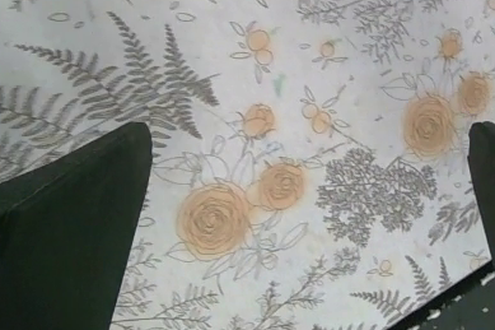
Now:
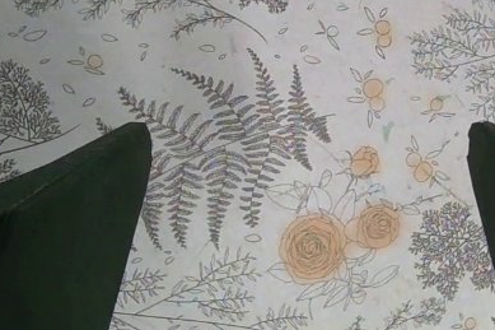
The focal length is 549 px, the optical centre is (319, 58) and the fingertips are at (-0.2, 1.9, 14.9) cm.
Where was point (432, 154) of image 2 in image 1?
[329, 102]
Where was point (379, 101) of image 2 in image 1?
[266, 53]
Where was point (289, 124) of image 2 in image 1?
[169, 91]
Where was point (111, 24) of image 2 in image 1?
out of view
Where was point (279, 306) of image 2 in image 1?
[185, 288]
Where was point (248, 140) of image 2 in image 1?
[124, 116]
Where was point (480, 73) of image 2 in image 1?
[369, 11]
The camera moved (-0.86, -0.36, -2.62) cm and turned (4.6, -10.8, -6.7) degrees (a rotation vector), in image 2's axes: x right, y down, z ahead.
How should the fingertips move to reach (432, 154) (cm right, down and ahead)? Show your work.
Same point in image 1: (329, 102)
Lens distortion: small
Corrected for the turn = (329, 102) rotated by (-4.6, 10.8, 6.7) degrees = (426, 155)
Shift in x = 426 - 432 = -6 px, too small to triangulate
Estimated depth ≈ 33.7 cm
Right of the camera = (x - centre x) * depth / focal length = (432 - 319) * 33.7 / 549 = 6.9 cm
Down from the camera = (y - centre y) * depth / focal length = (154 - 58) * 33.7 / 549 = 5.9 cm
From the fingertips = (right, down, depth) - fingertips = (6.9, 5.9, 33.7) - (-0.2, 1.9, 14.9) = (7.1, 4.0, 18.8) cm
Between the fingers? no
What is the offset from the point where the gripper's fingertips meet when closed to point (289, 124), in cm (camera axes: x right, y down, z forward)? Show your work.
Same point in image 1: (169, 91)
Lens distortion: small
Corrected for the turn = (169, 91) rotated by (-4.6, 10.8, 6.7) degrees = (270, 122)
Shift in x = 270 - 289 = -19 px
Pixels from centre = 270 - 319 = -49 px
Depth = (focal length * move right - pixels from centre * move ahead) / shift = (549 * (-0.86) - (-49) * (-2.62)) / (-19) = (-472.14 - 128.38) / (-19) = -600.52 / (-19) = 31.6 cm
Right of the camera = (x - centre x) * depth / focal length = (289 - 319) * 31.6 / 549 = -1.7 cm
Down from the camera = (y - centre y) * depth / focal length = (124 - 58) * 31.6 / 549 = 3.8 cm
From the fingertips = (right, down, depth) - fingertips = (-1.7, 3.8, 31.6) - (-0.2, 1.9, 14.9) = (-1.5, 1.9, 16.7) cm
Between the fingers? no
